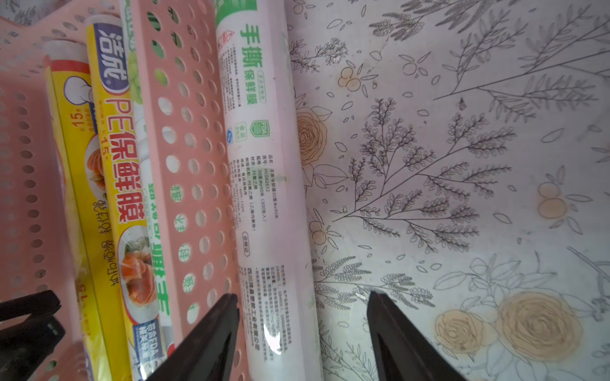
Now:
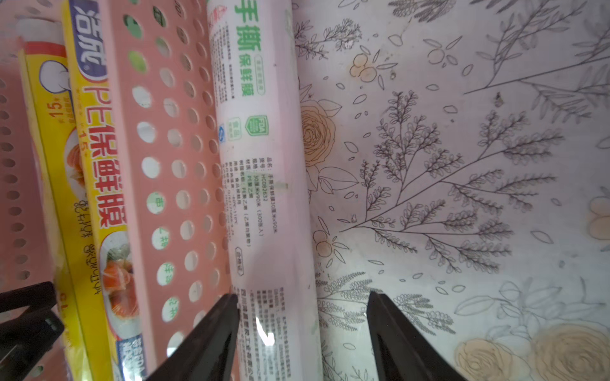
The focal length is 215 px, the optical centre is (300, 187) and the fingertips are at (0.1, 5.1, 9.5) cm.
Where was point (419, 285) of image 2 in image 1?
[402, 265]
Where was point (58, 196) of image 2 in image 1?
[79, 196]
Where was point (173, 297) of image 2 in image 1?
[190, 274]
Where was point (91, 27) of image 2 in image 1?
[112, 47]
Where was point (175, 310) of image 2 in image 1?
[192, 284]
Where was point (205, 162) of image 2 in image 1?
[214, 162]
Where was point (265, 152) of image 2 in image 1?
[267, 150]
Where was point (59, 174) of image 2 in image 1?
[80, 177]
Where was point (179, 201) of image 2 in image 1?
[194, 194]
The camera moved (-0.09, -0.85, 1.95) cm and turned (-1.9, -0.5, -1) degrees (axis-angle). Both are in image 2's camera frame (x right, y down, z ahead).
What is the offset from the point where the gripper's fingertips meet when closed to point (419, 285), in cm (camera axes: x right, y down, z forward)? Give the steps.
In image 1: (402, 265)
Lens distortion: small
Corrected for the turn = (402, 265) rotated by (1.9, 0.5, 1) degrees = (402, 259)
Shift in y = 259 - 285 = -26 px
Pixels from centre = 259 - 187 = 72 px
Depth = (focal length * move down - pixels from centre * move ahead) / shift = (215 * (-0.85) - 72 * 1.95) / (-26) = (-182.75 - 140.4) / (-26) = -323.15 / (-26) = 12.4 cm
Right of the camera ≈ 6.9 cm
Down from the camera ≈ 5.3 cm
From the fingertips = (right, down, depth) - fingertips = (6.9, 5.3, 12.4) - (0.1, 5.1, 9.5) = (6.8, 0.2, 2.9) cm
Between the fingers? no
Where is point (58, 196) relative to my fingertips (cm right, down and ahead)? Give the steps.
In image 1: (79, 196)
Lens distortion: small
Corrected for the turn = (79, 196) rotated by (1.9, 0.5, 1) degrees = (83, 185)
Shift in x = 83 - 58 = 25 px
Pixels from centre = 83 - 300 = -217 px
Depth = (focal length * move right - pixels from centre * move ahead) / shift = (215 * (-0.09) - (-217) * 1.95) / 25 = (-19.35 - (-423.15)) / 25 = 403.8 / 25 = 16.2 cm
Right of the camera ≈ -18.4 cm
Down from the camera ≈ 0.7 cm
From the fingertips = (right, down, depth) - fingertips = (-18.4, 0.7, 16.2) - (0.1, 5.1, 9.5) = (-18.5, -4.4, 6.7) cm
Between the fingers? no
